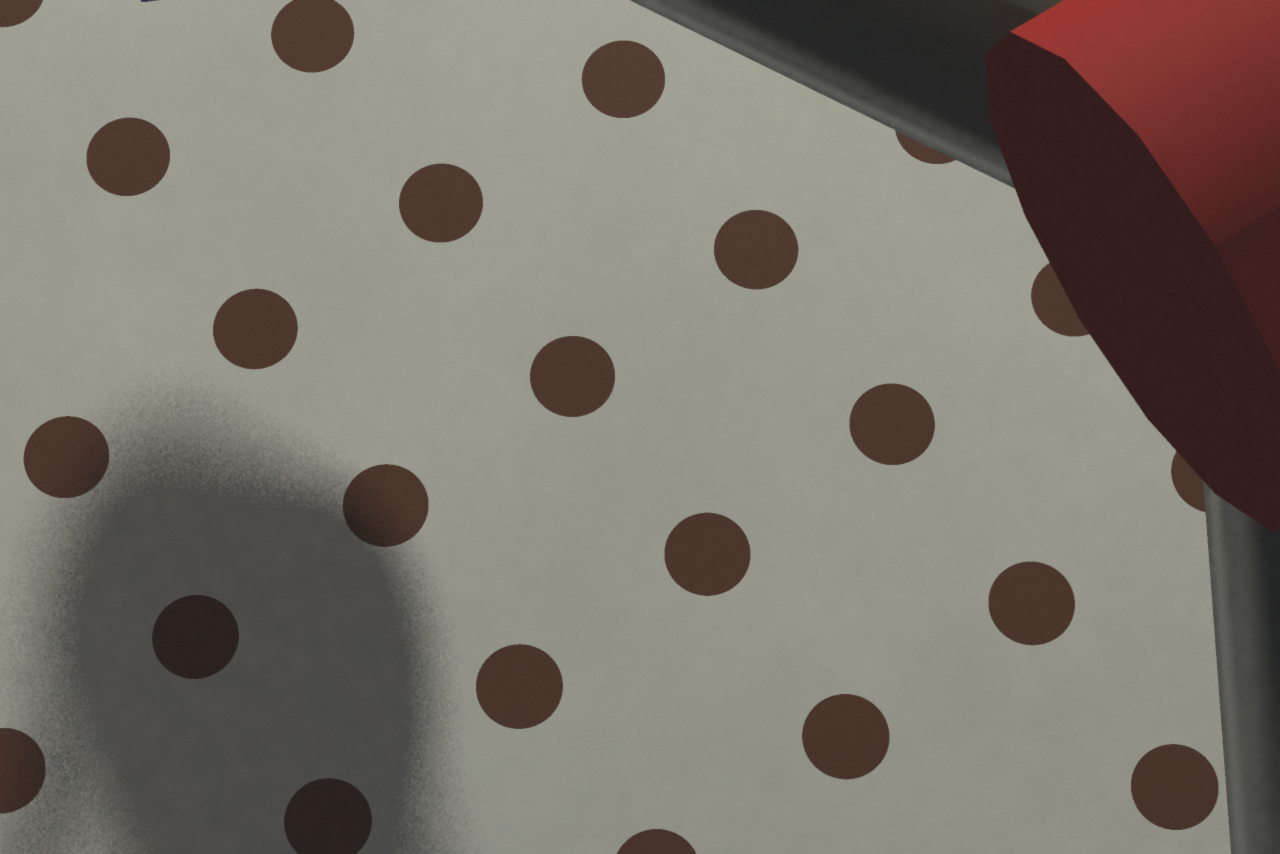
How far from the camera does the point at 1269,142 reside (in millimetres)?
419

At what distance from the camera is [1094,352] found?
3.492ft

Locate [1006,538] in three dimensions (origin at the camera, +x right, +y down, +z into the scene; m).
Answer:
(0.088, 0.027, 1.051)

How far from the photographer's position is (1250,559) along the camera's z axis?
1.647 feet

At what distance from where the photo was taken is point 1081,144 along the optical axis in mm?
438

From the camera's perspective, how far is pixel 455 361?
41.92 inches

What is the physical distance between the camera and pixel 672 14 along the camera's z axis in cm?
55.8

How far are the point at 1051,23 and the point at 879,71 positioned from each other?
2.60 inches

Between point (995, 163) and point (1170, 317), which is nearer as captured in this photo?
point (1170, 317)

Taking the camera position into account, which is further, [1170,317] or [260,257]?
[260,257]

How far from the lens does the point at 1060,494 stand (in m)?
1.05

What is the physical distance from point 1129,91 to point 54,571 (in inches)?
25.89

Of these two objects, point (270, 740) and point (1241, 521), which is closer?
point (1241, 521)

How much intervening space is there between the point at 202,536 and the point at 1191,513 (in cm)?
23.8

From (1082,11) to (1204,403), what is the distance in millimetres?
43

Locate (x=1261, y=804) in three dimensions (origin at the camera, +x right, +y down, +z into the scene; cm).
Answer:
(7.9, 4.8, 55.9)

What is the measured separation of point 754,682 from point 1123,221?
60.7cm

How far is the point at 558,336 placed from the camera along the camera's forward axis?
1066mm

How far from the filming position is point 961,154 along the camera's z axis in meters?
0.50

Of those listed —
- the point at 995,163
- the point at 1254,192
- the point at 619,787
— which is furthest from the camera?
the point at 619,787

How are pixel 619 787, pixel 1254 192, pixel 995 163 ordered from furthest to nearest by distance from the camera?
1. pixel 619 787
2. pixel 995 163
3. pixel 1254 192

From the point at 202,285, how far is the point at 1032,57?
2.134 ft

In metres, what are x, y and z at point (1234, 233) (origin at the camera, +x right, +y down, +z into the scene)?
(0.057, -0.018, 0.416)
